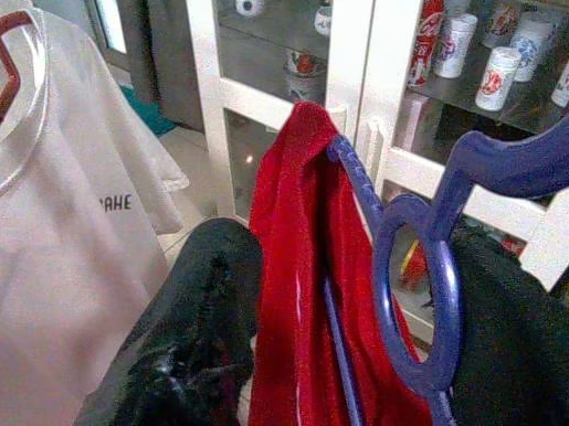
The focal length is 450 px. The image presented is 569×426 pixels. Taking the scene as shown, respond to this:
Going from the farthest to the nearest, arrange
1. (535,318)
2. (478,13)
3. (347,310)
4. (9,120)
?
(478,13)
(9,120)
(347,310)
(535,318)

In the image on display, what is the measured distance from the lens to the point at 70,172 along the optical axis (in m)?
0.331

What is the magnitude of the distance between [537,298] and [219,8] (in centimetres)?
85.2

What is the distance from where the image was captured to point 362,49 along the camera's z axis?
662mm

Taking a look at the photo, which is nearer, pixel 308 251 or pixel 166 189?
pixel 308 251

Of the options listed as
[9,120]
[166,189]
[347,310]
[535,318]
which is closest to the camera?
[535,318]

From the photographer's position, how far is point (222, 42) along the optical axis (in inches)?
33.15

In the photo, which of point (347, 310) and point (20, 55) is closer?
point (347, 310)

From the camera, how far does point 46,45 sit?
314 mm

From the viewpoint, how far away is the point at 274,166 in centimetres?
28.5

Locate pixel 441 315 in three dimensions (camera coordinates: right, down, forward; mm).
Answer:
(28, 18, 80)

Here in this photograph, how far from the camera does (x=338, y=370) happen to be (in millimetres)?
173

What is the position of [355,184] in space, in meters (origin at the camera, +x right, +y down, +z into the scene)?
(0.022, -0.009, 0.137)

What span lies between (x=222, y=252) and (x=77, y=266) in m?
0.309

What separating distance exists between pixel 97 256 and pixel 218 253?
12.70 inches

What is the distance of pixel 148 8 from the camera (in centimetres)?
123.5

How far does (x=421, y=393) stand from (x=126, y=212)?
389mm

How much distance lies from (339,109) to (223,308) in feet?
2.322

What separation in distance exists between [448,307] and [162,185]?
0.477 metres

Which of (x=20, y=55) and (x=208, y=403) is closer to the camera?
(x=208, y=403)

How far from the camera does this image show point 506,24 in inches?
28.54

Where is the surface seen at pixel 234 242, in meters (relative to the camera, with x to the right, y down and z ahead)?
(-0.009, 0.006, 0.087)

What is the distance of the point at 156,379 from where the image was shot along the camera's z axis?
0.196ft
